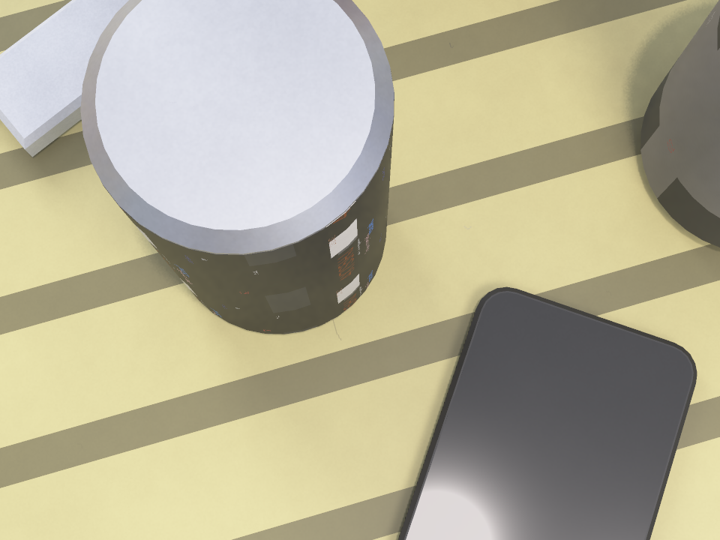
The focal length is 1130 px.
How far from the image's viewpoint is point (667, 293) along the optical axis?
1.143 ft

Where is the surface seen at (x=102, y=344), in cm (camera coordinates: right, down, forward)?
(-7.9, 2.3, 34.7)

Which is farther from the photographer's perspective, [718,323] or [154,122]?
[718,323]

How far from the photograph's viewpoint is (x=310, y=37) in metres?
0.236

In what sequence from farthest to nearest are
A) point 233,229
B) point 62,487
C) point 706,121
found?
point 62,487 > point 706,121 > point 233,229

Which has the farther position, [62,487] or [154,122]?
[62,487]

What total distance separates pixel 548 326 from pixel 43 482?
15.8 cm

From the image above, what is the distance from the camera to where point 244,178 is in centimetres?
23.0

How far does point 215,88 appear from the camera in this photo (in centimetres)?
23.4

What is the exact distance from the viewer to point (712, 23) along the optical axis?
28.2cm

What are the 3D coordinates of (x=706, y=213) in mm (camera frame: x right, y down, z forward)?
(100, -16, 326)

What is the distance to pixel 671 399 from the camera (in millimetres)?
334

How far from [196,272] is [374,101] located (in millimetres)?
61

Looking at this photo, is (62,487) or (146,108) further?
(62,487)

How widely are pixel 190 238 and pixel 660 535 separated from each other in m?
0.182

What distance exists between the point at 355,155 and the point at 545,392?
132mm

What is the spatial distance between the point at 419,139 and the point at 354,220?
11.7cm

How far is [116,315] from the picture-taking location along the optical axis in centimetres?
34.8

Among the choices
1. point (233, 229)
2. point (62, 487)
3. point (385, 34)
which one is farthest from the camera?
point (385, 34)

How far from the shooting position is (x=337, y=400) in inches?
13.48

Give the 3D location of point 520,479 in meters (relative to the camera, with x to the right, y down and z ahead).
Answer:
(0.047, 0.061, 0.329)

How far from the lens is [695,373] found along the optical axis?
33.6 centimetres

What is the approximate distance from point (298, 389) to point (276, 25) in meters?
0.138
